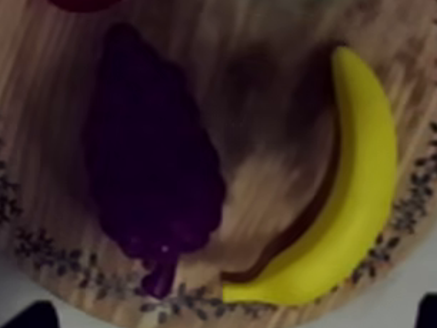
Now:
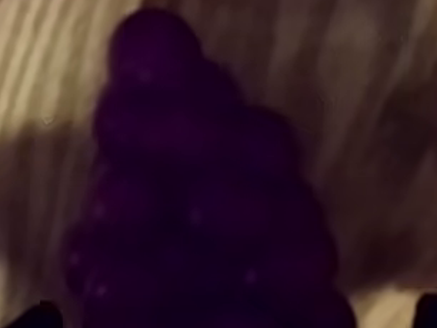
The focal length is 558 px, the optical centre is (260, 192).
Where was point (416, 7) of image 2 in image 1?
[236, 20]
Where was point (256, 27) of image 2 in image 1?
[163, 35]
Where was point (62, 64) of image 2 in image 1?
[73, 56]
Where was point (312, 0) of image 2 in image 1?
[187, 21]
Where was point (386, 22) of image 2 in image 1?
[222, 28]
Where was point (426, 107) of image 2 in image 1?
[246, 67]
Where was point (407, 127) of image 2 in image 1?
[238, 78]
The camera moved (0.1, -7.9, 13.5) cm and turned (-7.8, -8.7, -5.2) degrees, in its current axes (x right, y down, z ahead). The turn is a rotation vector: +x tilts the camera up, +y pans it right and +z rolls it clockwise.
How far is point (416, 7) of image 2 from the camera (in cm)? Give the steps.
Match in image 1: (236, 20)
Lens distortion: too large to triangulate
Depth by eye ~ 12.2 cm
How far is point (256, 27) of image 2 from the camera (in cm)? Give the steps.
Match in image 1: (163, 35)
Lens distortion: too large to triangulate
Depth by eye ~ 12.3 cm
